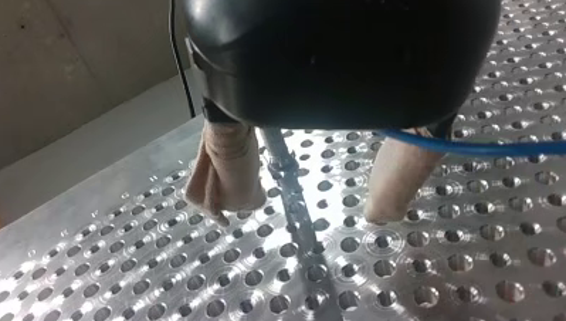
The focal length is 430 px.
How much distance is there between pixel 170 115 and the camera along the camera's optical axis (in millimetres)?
2053

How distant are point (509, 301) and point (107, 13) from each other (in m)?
2.428

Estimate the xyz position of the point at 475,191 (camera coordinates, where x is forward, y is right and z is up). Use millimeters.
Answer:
(191, 86, -14)

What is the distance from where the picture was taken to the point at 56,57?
2139mm

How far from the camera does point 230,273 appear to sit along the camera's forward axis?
0.193m

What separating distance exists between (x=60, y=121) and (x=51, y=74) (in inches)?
9.27

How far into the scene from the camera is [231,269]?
0.195 m

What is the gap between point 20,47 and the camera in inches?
79.94

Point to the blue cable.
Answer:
(498, 148)

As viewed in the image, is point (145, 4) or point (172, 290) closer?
point (172, 290)

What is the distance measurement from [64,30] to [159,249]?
224.6cm

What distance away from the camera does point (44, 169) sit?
197.4 cm

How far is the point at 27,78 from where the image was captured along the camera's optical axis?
2087 mm

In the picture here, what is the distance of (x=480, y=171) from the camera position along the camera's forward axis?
0.198 m

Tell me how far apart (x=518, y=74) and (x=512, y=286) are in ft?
0.503

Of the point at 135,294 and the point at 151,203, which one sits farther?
the point at 151,203

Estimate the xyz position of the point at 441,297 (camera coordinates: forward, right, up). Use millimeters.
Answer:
(153, 57, -49)

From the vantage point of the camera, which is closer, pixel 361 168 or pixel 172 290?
pixel 172 290
